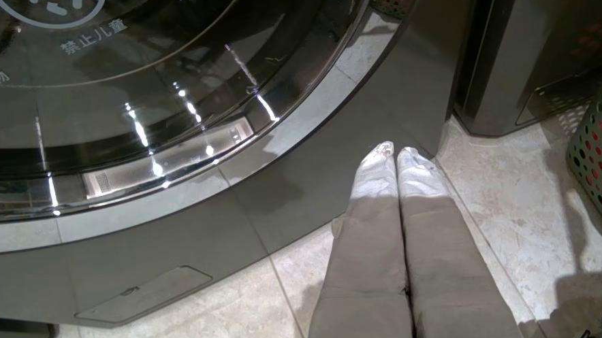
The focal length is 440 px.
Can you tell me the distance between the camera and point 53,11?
0.875ft

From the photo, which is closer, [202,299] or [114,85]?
[114,85]

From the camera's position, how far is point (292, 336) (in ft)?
2.329

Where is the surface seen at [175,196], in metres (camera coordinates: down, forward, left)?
(0.027, 0.441, 0.118)

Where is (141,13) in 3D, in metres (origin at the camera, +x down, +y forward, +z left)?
(-0.096, 0.292, 0.096)

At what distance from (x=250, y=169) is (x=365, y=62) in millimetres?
157

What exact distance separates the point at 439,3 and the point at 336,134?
0.587 ft

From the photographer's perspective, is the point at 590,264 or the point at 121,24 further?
the point at 590,264

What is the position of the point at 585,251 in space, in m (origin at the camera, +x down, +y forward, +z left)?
(0.134, 0.662, -0.460)

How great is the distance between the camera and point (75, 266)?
1.621 ft

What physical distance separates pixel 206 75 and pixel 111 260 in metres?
0.266

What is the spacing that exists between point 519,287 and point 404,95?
0.384 m

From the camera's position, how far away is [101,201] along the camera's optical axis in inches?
15.85

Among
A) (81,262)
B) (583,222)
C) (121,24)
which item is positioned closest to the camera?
(121,24)

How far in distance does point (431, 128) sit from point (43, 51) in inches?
19.94

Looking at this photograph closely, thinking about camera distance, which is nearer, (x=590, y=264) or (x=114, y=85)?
(x=114, y=85)

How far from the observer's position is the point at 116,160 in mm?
401

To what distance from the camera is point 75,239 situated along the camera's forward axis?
0.432 metres

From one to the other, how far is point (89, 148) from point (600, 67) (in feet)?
2.325

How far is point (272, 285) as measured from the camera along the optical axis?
2.438 ft

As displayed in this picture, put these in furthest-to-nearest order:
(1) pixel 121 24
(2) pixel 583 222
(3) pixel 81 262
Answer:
(2) pixel 583 222, (3) pixel 81 262, (1) pixel 121 24

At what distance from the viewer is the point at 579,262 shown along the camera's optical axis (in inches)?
25.93

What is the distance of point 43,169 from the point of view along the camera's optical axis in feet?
1.235
